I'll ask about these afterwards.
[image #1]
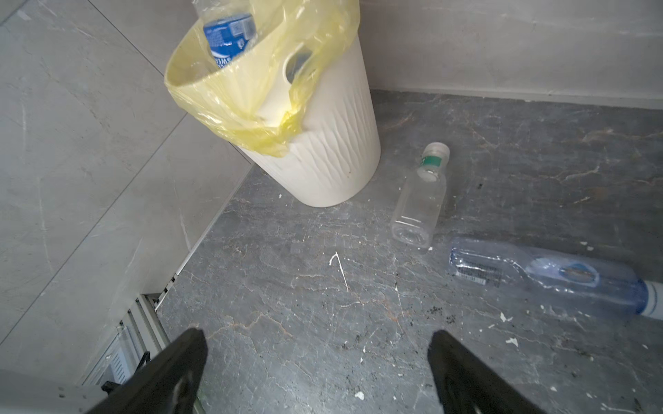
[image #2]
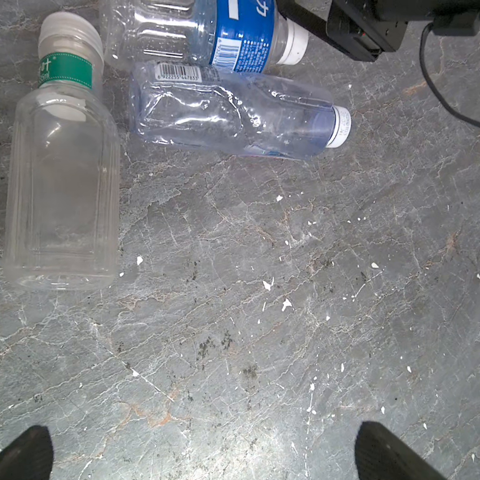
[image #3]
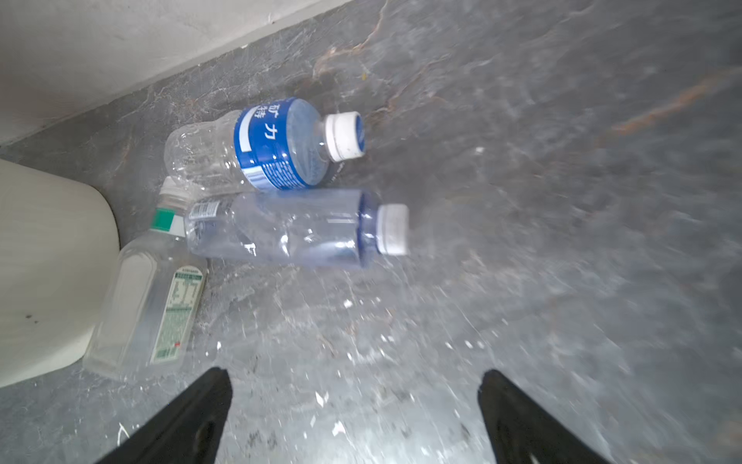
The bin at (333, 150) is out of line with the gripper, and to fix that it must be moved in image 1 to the left.
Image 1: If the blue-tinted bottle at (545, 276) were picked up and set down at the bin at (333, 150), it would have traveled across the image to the left.
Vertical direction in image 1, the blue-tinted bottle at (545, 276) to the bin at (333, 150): up.
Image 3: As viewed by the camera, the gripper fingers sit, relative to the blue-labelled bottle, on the right.
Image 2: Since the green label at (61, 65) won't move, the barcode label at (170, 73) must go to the left in the image to meet it.
